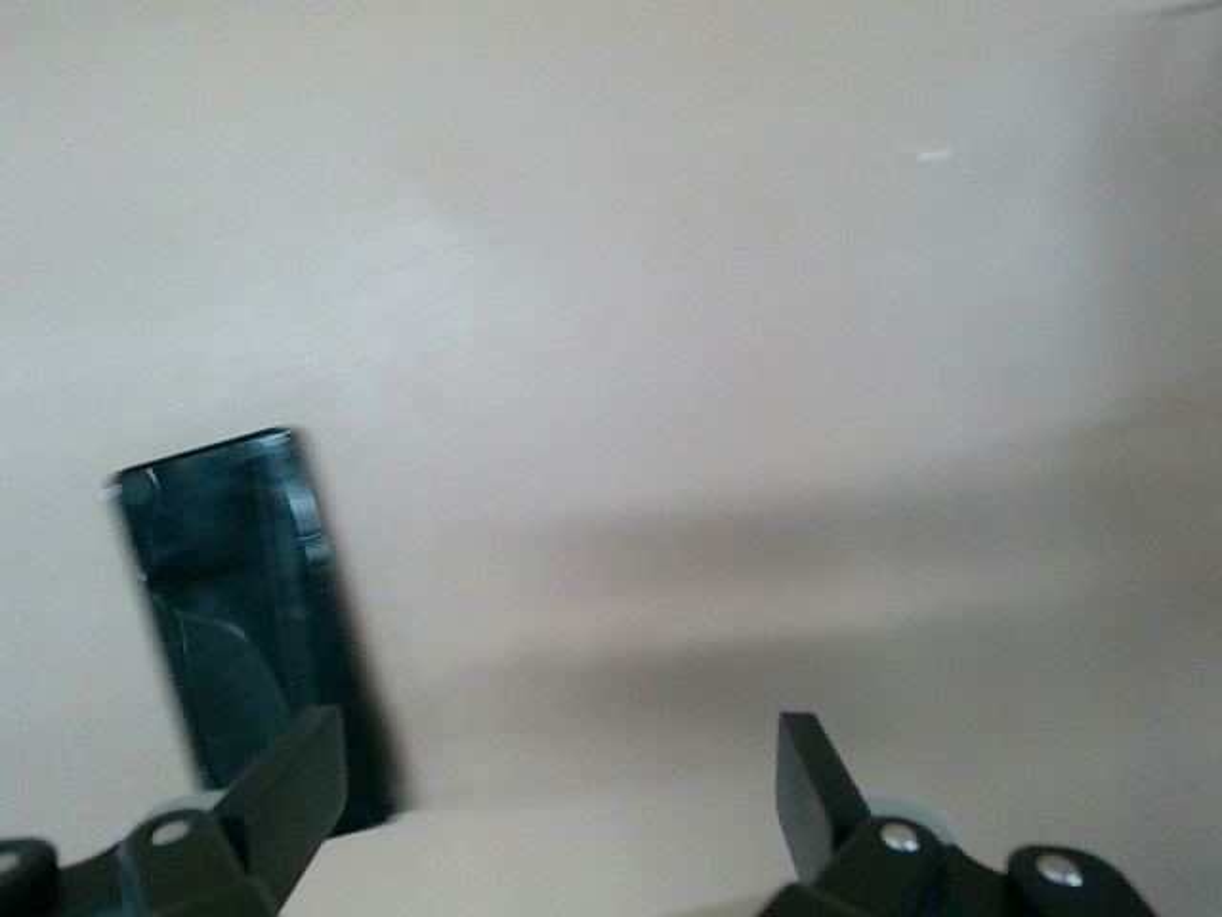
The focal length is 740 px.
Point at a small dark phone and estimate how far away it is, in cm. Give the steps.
Location: (226, 535)
Edge pixels: (170, 671), (344, 618)
Size in the image = √((344 − 170)² + (671 − 618)²) = 182 px
True size ≈ 7.1 cm
Distance from the camera = focal length × true size ÷ size in the image = 740 × 7.1 ÷ 182 = 28.9 cm
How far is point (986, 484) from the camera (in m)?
0.29
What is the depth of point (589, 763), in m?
0.29
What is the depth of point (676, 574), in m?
0.29
